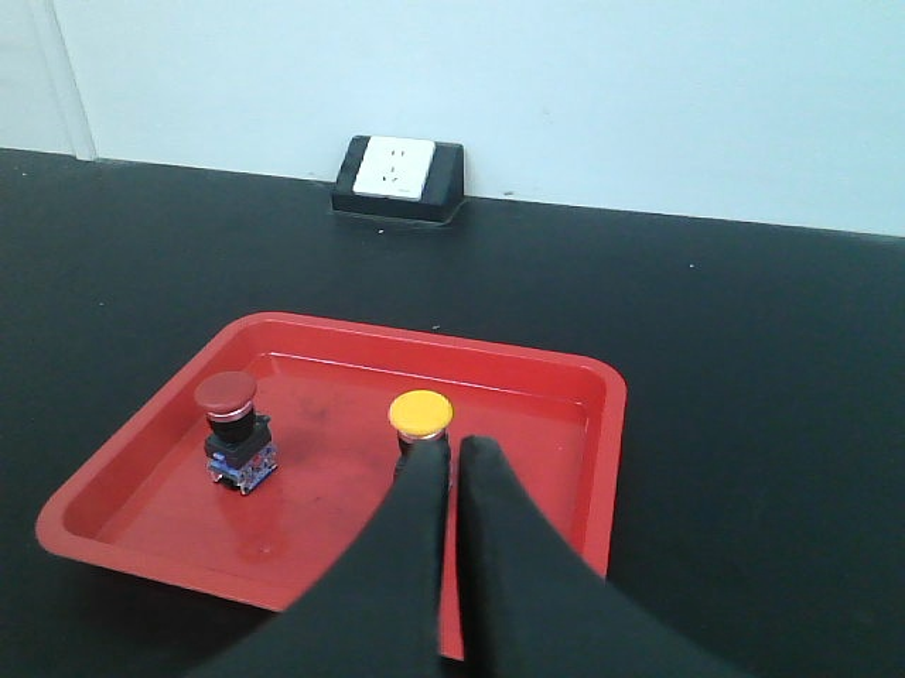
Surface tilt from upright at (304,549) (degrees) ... 88
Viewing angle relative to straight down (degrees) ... 56
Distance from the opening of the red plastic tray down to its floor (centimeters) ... 2.9
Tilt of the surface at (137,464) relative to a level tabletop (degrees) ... 73
